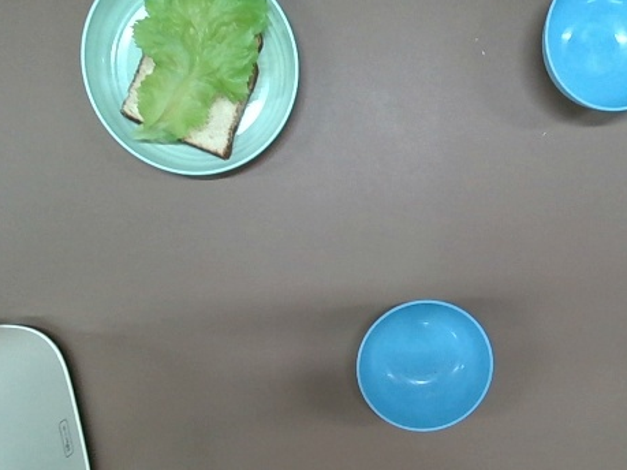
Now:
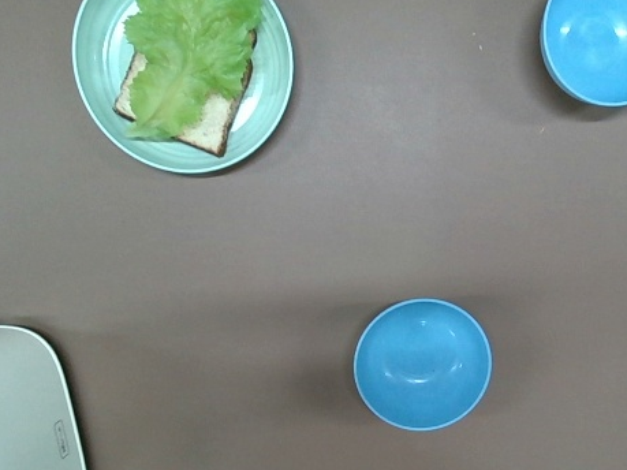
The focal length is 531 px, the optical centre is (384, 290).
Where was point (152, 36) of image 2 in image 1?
[160, 40]
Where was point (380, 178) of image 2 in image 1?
[383, 181]
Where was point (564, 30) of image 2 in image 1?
[566, 36]
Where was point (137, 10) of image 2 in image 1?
[145, 14]
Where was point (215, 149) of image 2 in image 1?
[220, 152]
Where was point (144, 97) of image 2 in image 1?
[151, 100]
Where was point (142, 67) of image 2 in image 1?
[150, 70]
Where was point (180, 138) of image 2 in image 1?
[187, 141]
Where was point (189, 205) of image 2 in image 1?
[194, 207]
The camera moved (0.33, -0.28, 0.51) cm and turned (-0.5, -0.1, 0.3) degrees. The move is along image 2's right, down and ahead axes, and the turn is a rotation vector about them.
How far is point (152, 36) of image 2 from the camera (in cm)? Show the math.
Match in image 1: (160, 40)
Lens distortion: small
With the camera's turn undone = (160, 40) rotated by (0.5, 0.1, -0.3) degrees = (159, 36)
Shift in x = 159 - 152 = 7 px, too small to triangulate
Estimated depth: about 46.7 cm
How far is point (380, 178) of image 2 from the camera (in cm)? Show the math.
Match in image 1: (383, 181)
Lens distortion: small
With the camera's turn undone = (383, 181) rotated by (0.5, 0.1, -0.3) degrees = (383, 176)
Shift in x = 383 - 380 = 3 px, too small to triangulate
Estimated depth: about 52.7 cm
